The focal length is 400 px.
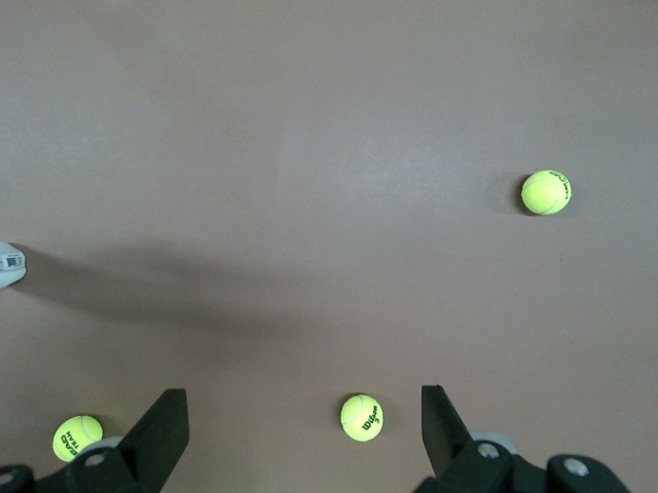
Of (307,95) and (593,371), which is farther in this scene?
(593,371)

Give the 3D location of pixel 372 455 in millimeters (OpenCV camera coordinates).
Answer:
(71, 358, 681)

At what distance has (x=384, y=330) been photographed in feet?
2.162

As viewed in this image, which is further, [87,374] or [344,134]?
[87,374]

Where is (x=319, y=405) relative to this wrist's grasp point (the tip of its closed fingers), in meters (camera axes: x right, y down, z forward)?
(-0.010, 0.207, 0.509)

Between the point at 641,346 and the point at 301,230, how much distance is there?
59.8 cm

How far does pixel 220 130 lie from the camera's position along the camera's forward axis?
2.064ft

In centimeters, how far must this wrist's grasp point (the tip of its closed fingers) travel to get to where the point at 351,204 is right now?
49.5

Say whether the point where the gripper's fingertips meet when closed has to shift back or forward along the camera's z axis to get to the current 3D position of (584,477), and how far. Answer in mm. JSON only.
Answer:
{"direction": "back", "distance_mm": 72}

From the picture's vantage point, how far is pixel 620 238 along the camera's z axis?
0.641m

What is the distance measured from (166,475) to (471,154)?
0.613 meters

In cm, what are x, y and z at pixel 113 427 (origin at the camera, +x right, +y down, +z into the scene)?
(-37.5, 31.0, 67.9)

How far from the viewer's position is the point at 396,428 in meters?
0.676

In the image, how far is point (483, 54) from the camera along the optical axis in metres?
0.615

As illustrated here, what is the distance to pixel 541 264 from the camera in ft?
2.121

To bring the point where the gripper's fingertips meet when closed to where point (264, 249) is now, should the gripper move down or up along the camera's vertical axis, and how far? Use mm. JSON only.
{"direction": "up", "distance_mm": 58}

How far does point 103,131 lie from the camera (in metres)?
0.631

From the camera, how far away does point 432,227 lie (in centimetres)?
64.2

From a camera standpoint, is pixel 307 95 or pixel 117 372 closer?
pixel 307 95

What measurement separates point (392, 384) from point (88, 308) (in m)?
0.523

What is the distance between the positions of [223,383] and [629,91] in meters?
0.807

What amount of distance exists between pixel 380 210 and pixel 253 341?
302 mm

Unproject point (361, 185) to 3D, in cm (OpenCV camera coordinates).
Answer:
(4.8, -10.0, 63.6)

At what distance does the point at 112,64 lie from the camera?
620mm

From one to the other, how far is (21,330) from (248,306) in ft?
1.269
